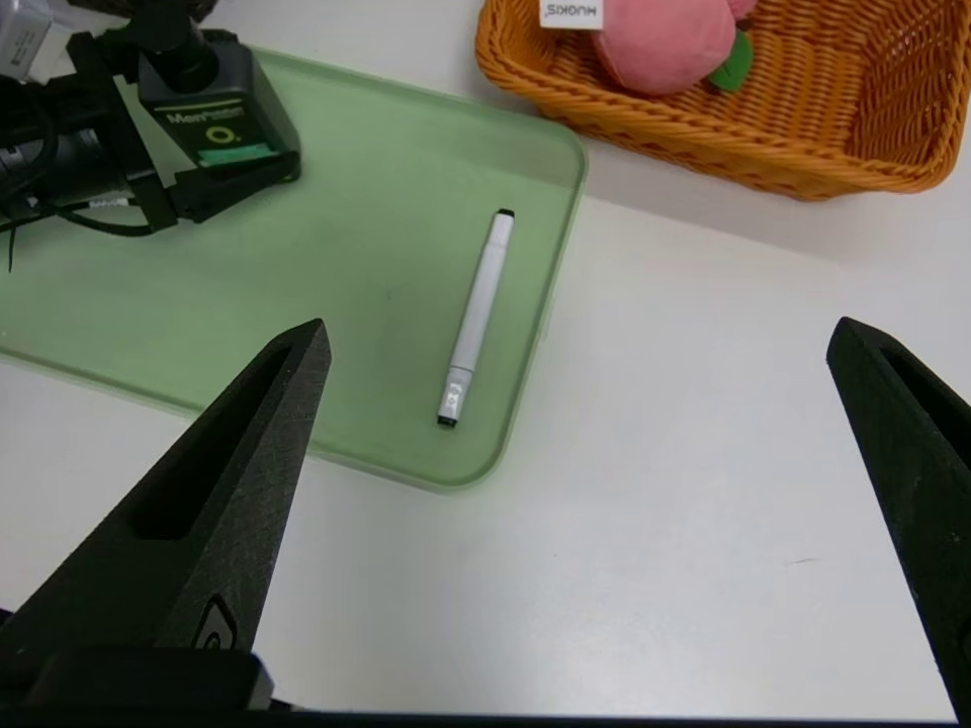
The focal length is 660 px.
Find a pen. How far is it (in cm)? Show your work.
Position in the image: (467, 347)
Endpoints: (445, 426), (506, 210)
Apparent span = sqrt((506 - 445)^2 + (426 - 210)^2) = 224 px
Real span: about 15.2 cm
Distance = focal length * real span / apparent span = 660 * 15.2 / 224 = 44.8 cm
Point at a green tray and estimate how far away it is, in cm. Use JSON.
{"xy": [144, 314], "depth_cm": 44.0}
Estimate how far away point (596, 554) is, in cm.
40.6
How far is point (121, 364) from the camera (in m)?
0.431
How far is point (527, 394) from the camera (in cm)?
43.1
